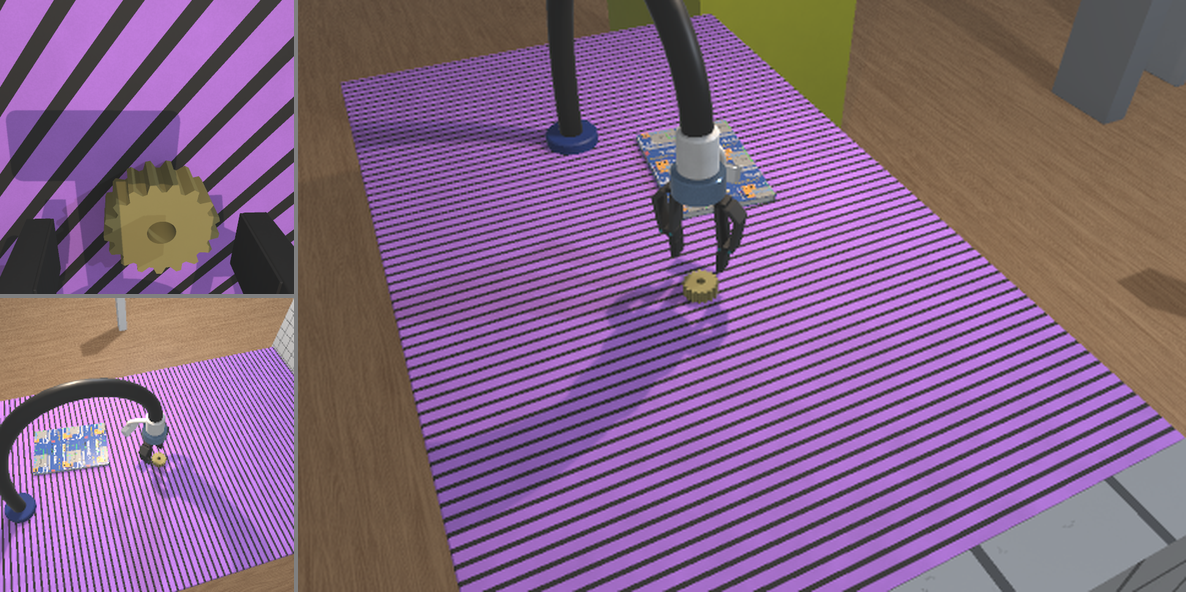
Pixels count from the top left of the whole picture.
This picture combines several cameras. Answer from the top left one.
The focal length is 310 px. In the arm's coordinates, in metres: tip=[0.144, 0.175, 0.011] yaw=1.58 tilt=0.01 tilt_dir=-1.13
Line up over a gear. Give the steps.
Gear: at (157, 206)
Spot straight below the gripper: (140, 201)
Gap right in the image ~ 0.007 m
Gap up in the image ~ -0.003 m
Image right, in the arm's axes = (cos(yaw), sin(yaw)) = (cos(1.58), sin(1.58)) = (-0.009, 1.000)
Image up, in the arm's axes = (-sin(yaw), cos(yaw)) = (-1.000, -0.009)
Move = gap right * image right + gap up * image up = 0.007 * (-0.009, 1.000) + (-0.003) * (-1.000, -0.009) = (0.003, 0.007) m
Goal = tip + move = (0.144, 0.175) + (0.003, 0.007) = (0.147, 0.182) m
Distance to move = sqrt(0.003**2 + 0.007**2) = 0.008 m
Already lined up (within 0.02 m)? 0.008 < 0.02, so yes
